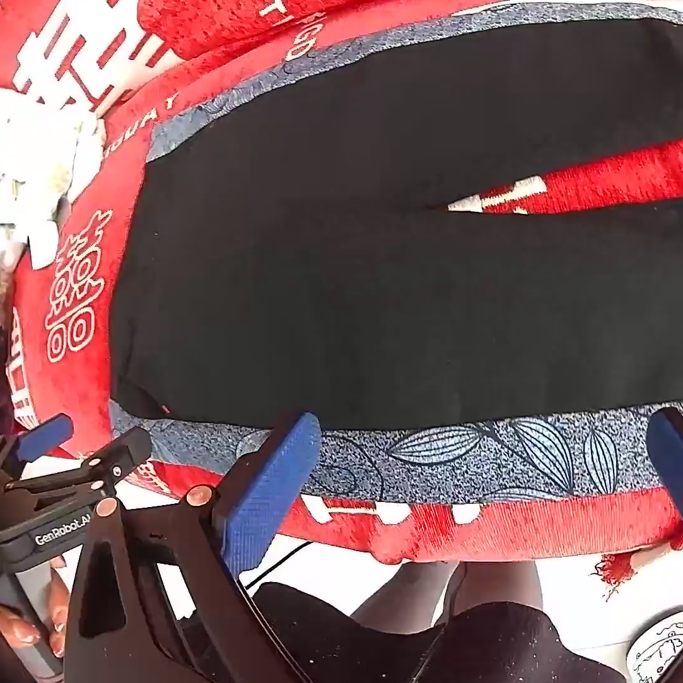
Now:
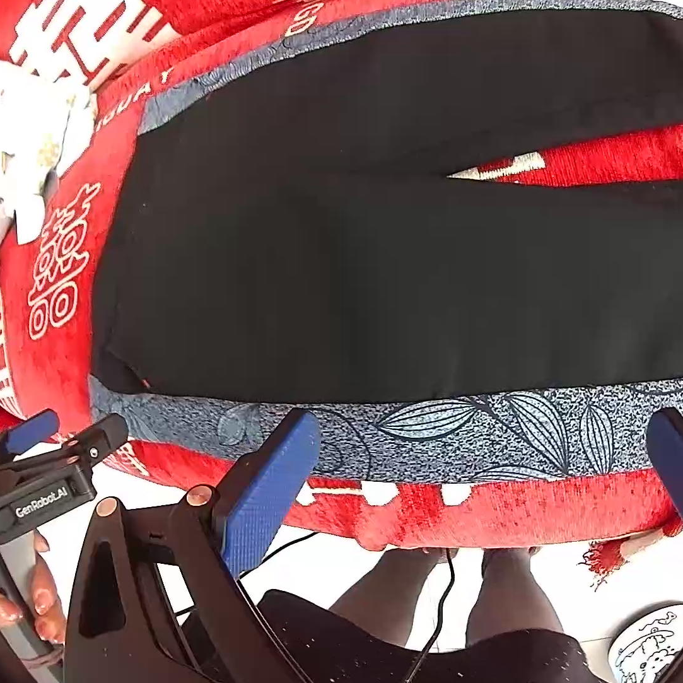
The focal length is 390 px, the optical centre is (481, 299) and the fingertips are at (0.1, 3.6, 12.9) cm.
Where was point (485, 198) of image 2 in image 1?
[486, 229]
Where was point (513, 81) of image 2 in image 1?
[512, 103]
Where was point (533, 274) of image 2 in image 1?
[534, 303]
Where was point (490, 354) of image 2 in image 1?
[493, 382]
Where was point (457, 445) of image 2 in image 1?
[465, 469]
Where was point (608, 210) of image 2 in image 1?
[609, 235]
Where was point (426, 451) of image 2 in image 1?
[435, 474]
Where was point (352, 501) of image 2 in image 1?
[367, 519]
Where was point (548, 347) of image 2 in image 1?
[550, 374]
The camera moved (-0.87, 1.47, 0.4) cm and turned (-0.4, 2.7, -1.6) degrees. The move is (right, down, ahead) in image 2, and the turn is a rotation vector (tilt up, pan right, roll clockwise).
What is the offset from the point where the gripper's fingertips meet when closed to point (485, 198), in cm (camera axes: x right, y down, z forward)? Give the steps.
Same point in image 1: (486, 229)
Lens distortion: small
Corrected for the turn = (486, 229) rotated by (0.4, -2.7, 1.6) degrees = (470, 226)
Parallax in y = 226 − 198 = 28 px
Pixels from centre = 226 − 299 = -73 px
Depth = (focal length × move down − pixels from centre × move ahead) / parallax = (390 × 1.47 − (-73) × 0.4) / 28 = (573.3 − (-29.2)) / 28 = 602.5 / 28 = 21.5 cm
Right of the camera = (x − centre x) × depth / focal length = (485 − 481) × 21.5 / 390 = 0.2 cm
Down from the camera = (y − centre y) × depth / focal length = (198 − 299) × 21.5 / 390 = -5.6 cm
From the fingertips = (right, down, depth) − fingertips = (0.2, -5.6, 21.5) − (0.1, 3.6, 12.9) = (0.1, -9.2, 8.6) cm
Would the fingertips close on that exact spot? no
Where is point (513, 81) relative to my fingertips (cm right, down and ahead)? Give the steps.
Same point in image 1: (512, 103)
Lens distortion: too large to triangulate
Estimated depth ≈ 23.7 cm
Right of the camera ≈ 2.2 cm
Down from the camera ≈ -15.0 cm
From the fingertips = (right, down, depth) − fingertips = (2.2, -15.0, 23.7) − (0.1, 3.6, 12.9) = (2.1, -18.6, 10.8) cm
Would the fingertips close on that exact spot? no
